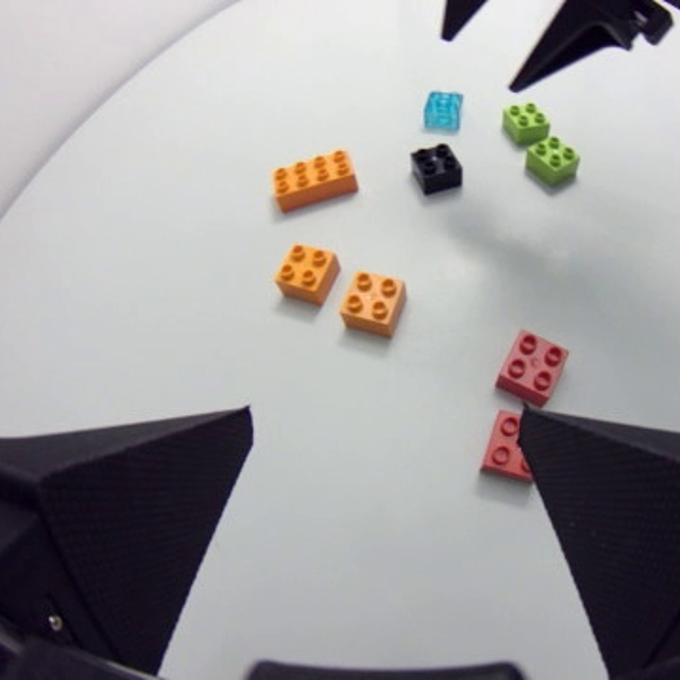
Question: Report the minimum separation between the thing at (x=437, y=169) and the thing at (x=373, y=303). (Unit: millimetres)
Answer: 86

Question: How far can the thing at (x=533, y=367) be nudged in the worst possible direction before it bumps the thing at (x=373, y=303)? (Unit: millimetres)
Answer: 66

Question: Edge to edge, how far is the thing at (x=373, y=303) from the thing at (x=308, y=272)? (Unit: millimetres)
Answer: 19

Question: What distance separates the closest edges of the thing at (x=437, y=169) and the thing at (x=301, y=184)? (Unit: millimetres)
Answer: 43

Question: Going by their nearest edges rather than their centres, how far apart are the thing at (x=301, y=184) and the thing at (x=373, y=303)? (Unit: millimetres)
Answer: 90

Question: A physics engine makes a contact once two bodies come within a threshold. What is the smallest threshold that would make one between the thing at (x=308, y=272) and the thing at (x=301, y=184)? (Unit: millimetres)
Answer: 52

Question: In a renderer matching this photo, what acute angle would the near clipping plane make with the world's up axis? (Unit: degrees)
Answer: 62

